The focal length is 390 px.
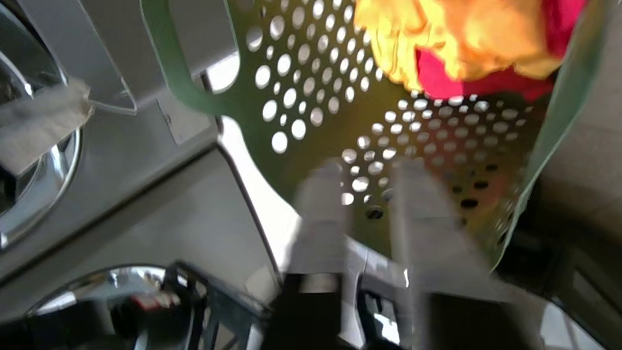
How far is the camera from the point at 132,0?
1.910ft

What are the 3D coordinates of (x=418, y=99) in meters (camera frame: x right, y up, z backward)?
(0.160, 0.112, -0.571)

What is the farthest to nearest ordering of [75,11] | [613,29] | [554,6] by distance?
[75,11] > [613,29] > [554,6]

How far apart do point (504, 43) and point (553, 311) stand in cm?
25.3

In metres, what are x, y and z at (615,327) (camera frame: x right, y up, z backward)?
(0.299, -0.150, -0.355)

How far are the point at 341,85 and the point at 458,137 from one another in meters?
0.17

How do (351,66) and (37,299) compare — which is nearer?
(351,66)

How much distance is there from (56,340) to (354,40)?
1.670ft

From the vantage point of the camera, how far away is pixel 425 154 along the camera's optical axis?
0.48 meters

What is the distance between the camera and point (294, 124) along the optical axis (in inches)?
18.54

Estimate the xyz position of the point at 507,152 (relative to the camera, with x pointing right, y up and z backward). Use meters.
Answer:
(0.240, 0.028, -0.459)

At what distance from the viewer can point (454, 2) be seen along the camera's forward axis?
30.8cm

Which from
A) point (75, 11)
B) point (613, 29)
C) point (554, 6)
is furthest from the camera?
point (75, 11)

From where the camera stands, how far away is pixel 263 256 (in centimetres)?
141.4

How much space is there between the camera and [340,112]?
513mm

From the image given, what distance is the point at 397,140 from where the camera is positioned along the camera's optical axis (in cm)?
51.3

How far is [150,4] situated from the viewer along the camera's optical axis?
0.31 metres

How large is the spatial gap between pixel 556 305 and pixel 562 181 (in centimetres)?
26.7

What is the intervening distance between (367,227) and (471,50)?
0.20 meters

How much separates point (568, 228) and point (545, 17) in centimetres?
37.7

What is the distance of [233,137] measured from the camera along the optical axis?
1.11 meters

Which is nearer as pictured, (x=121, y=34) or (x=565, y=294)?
(x=565, y=294)

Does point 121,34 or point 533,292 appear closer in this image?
point 533,292
